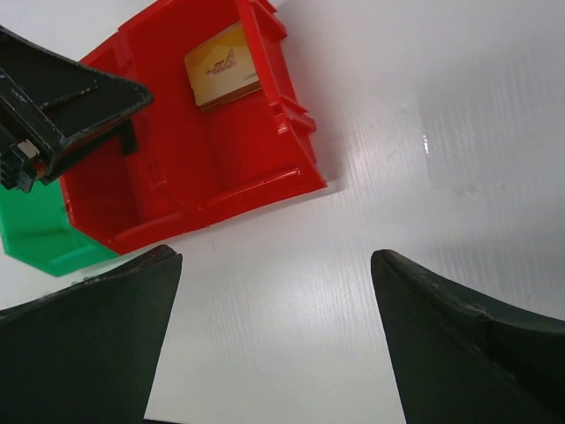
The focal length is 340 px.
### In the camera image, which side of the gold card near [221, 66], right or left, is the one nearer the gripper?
right

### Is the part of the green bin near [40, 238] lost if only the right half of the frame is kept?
yes

